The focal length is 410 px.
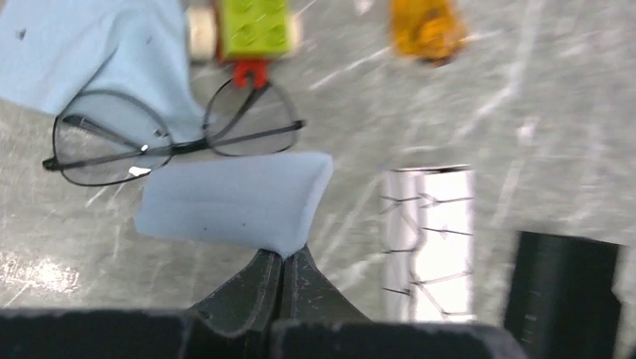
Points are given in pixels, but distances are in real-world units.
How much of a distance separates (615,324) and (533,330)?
0.297 ft

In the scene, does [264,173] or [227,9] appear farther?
[227,9]

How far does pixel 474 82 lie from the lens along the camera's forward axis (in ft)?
1.049

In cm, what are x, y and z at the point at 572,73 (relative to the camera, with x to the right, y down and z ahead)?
(22.2, -9.3, 36.3)

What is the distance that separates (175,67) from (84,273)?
125 mm

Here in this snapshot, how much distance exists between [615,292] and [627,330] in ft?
0.379

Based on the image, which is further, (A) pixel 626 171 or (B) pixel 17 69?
(A) pixel 626 171

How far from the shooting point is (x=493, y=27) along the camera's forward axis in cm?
32.4

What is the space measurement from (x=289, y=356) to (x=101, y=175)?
22.3 centimetres

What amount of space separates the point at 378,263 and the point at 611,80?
0.288 meters

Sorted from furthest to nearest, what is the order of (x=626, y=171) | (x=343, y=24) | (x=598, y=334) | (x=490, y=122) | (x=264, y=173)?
(x=626, y=171), (x=598, y=334), (x=490, y=122), (x=343, y=24), (x=264, y=173)

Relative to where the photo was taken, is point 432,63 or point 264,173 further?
point 432,63

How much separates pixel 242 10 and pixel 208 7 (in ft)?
0.151

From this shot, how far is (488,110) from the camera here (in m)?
0.328

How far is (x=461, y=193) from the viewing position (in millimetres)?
277

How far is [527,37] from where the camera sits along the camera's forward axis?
1.110ft

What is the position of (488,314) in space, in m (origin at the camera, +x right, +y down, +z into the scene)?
(0.145, 0.115, 0.345)

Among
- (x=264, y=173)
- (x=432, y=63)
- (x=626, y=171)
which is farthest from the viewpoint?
(x=626, y=171)

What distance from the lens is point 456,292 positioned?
0.921 feet

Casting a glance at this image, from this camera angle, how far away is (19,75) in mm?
201

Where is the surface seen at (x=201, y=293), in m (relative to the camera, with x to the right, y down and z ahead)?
(-0.072, 0.071, 0.247)

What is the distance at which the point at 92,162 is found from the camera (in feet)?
0.717

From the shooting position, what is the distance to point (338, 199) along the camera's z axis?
11.03 inches
